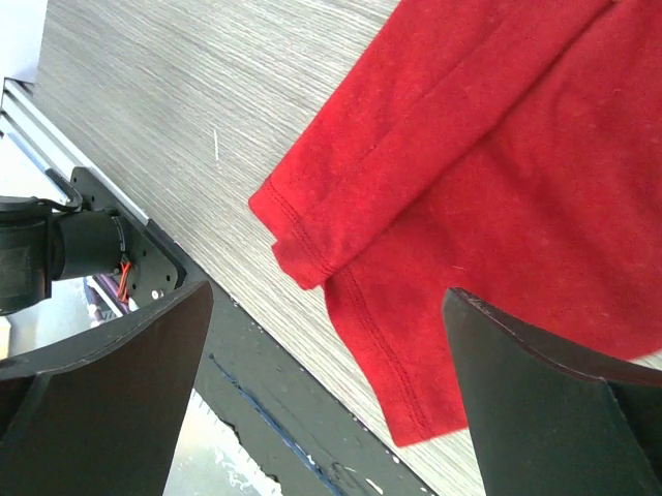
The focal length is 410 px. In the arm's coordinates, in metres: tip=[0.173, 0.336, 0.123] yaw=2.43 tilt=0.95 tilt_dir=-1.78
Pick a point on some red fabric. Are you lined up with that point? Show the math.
Red fabric: pixel (481, 157)
Spot straight below the gripper: (425, 268)
Error right in the picture ≈ 0.030 m
Error up in the picture ≈ 0.060 m
Picture right, in the arm's axes = (cos(yaw), sin(yaw)) = (cos(2.43), sin(2.43)) = (-0.757, 0.653)
Picture up, in the arm's axes = (-sin(yaw), cos(yaw)) = (-0.653, -0.757)
Move = error right * picture right + error up * picture up = 0.030 * (-0.757, 0.653) + 0.060 * (-0.653, -0.757) = (-0.062, -0.026) m
Target = tip + move = (0.173, 0.336) + (-0.062, -0.026) = (0.111, 0.310) m
Length of the move = sqrt((-0.062)^2 + (-0.026)^2) = 0.067 m
Lined up (within 0.02 m)? 0.067 >= 0.02, so no
